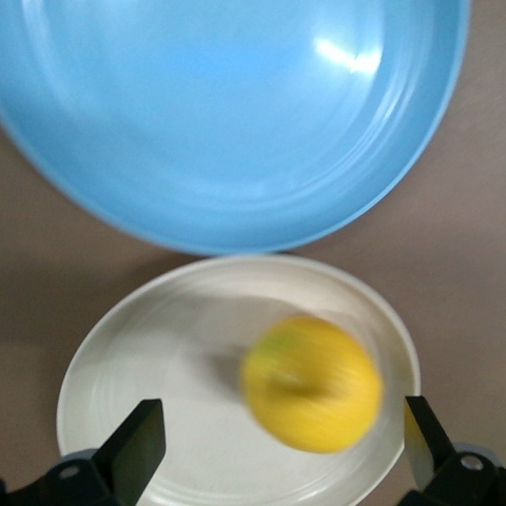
- Panning which way, left or right, would carry the beige-pink rimmed plate near [121, 359] out of view before it ever reaches the centre?
= right
- Suppose two copies of the beige-pink rimmed plate near [121, 359] slid sideways at the same speed in opposite directions. Which way, left or right, is the one that exits the photo first going?
= left
